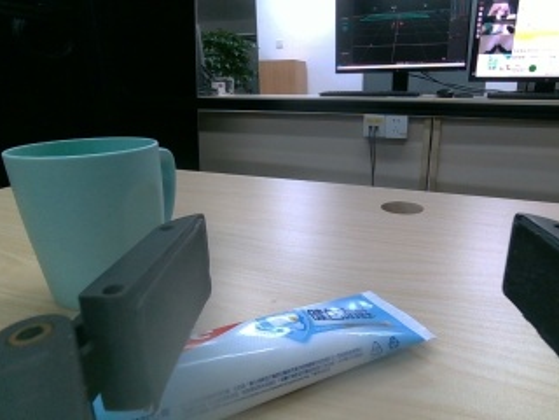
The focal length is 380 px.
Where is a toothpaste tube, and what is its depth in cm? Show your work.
Location: (259, 357)
Edges: (247, 323), (271, 398)
Size in pixels = sqrt((271 - 247)^2 + (398 - 323)^2) = 79 px
Actual size: about 3.5 cm
Depth = focal length * actual size / size in pixels = 380 * 3.5 / 79 = 16.8 cm
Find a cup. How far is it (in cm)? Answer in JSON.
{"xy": [91, 184], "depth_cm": 21.5}
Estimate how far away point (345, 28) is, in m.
1.75
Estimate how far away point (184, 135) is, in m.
1.62
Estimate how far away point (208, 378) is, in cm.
15.2
